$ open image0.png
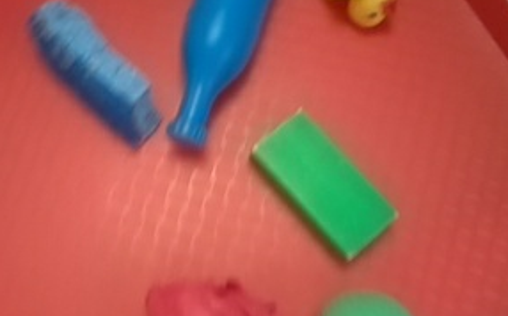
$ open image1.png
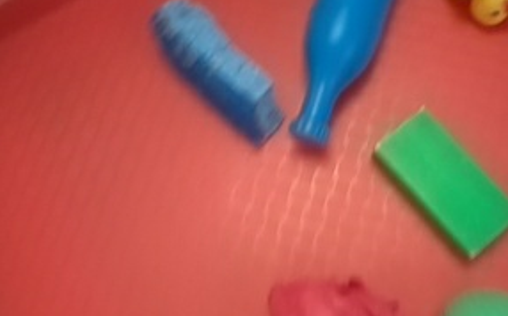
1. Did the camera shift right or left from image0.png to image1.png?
Left
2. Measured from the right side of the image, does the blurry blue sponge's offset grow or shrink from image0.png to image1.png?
Shrink
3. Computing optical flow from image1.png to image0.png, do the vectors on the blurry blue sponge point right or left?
Left
